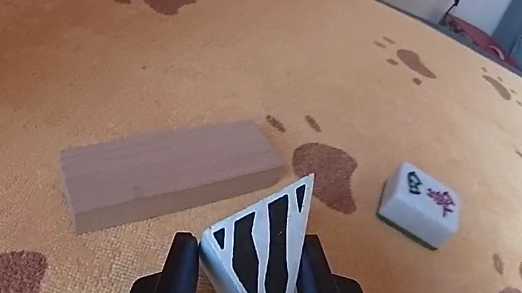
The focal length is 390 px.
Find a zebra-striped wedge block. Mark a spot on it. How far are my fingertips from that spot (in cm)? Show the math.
Where the fingertips would meet: at (243, 245), depth ≈ 13.1 cm
Zebra-striped wedge block: at (265, 257), depth ≈ 10.6 cm
Ahead = object depth - fingertip depth = 10.6 - 13.1 = -2.5 cm
Right of the fingertips ≈ 0.6 cm
Down from the fingertips ≈ -0.3 cm
Distance = √(ahead² + right² + down²) = √((-2.5)² + 0.6² + (-0.3)²) = 2.6 cm
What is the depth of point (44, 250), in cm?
12.2
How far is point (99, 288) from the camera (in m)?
0.12
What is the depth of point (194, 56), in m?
0.23
